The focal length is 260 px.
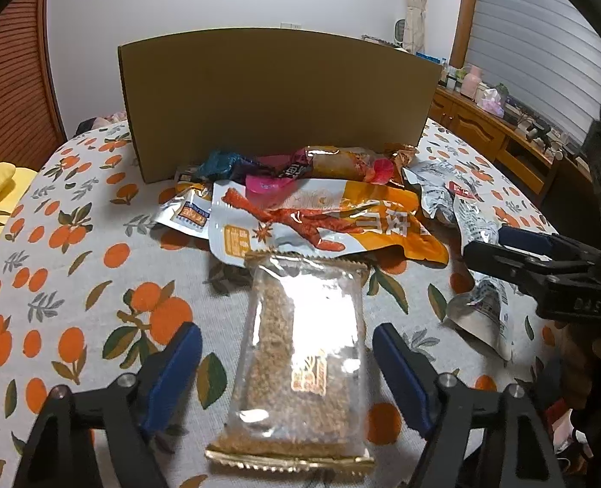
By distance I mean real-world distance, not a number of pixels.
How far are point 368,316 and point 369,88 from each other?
0.654ft

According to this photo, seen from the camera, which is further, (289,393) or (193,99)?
(193,99)

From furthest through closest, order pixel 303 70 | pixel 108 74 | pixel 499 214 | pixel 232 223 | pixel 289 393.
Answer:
pixel 108 74, pixel 499 214, pixel 303 70, pixel 232 223, pixel 289 393

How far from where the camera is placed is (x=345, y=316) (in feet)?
0.35

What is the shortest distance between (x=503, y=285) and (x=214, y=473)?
213mm

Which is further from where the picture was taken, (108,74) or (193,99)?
(108,74)

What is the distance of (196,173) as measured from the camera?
176 mm

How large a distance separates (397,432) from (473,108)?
1565 mm

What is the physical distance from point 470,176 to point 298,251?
28.8 centimetres

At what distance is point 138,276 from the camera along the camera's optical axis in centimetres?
13.4

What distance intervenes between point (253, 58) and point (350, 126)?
4.59 inches

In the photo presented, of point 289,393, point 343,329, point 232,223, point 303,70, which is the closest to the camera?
point 289,393

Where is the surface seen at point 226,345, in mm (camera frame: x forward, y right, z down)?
(115, -35, 48)

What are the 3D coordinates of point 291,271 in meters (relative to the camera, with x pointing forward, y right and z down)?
(0.123, -0.004, 0.013)

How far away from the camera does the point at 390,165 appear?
8.70 inches

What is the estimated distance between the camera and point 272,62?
0.533ft

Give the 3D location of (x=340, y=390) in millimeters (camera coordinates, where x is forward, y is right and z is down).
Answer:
(85, 15, 54)

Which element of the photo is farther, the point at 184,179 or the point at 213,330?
the point at 184,179

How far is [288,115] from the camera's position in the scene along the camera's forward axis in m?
0.20

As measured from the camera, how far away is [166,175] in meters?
0.20

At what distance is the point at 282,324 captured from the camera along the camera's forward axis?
0.335ft

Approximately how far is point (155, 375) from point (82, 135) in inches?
16.95

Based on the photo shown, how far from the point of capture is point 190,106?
0.17 metres
